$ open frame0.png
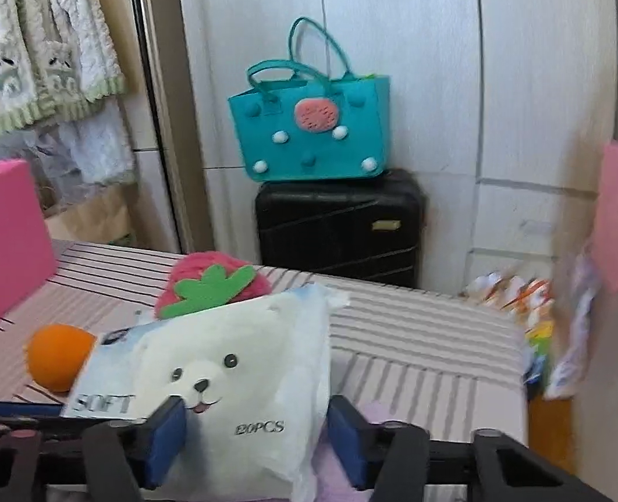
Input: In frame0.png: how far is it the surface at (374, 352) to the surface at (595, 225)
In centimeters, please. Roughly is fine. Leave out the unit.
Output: 78
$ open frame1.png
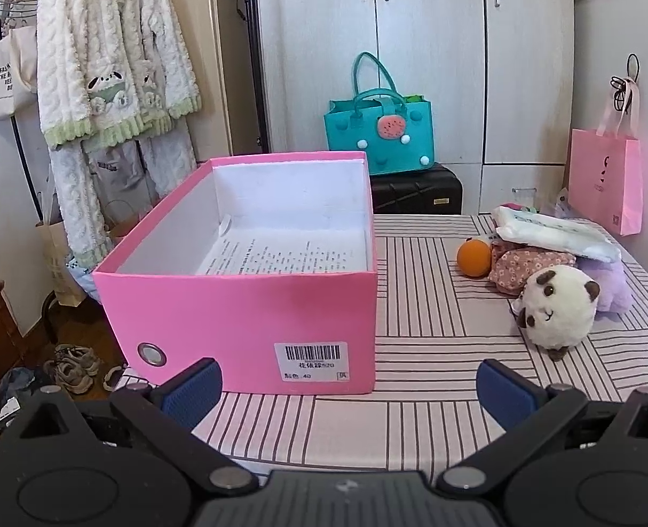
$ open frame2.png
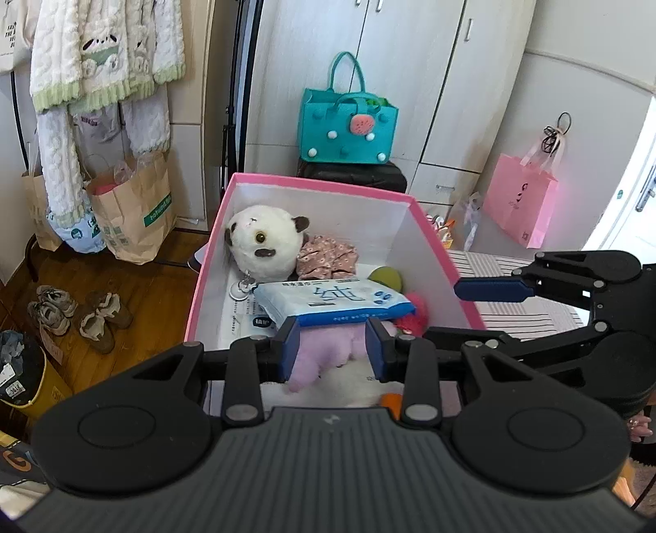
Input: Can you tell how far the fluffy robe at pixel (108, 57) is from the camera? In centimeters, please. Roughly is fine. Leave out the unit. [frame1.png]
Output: 82
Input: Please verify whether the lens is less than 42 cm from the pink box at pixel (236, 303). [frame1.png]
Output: Yep.
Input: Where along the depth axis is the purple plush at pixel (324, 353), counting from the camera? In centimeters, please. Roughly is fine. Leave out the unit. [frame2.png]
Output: 23
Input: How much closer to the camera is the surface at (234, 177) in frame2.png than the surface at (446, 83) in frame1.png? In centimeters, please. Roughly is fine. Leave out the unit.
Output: 82
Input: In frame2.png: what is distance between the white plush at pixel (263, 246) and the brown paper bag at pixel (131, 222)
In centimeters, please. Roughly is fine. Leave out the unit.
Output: 82
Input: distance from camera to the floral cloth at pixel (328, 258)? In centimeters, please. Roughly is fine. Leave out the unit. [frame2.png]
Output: 31
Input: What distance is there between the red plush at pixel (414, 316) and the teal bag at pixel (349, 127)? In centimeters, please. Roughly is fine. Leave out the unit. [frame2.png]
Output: 72
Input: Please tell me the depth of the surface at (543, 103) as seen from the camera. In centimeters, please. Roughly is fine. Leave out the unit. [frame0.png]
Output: 85
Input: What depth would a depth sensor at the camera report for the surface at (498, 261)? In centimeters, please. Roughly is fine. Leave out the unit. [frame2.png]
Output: 48
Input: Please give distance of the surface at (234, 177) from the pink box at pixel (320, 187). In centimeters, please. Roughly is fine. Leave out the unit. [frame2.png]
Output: 9
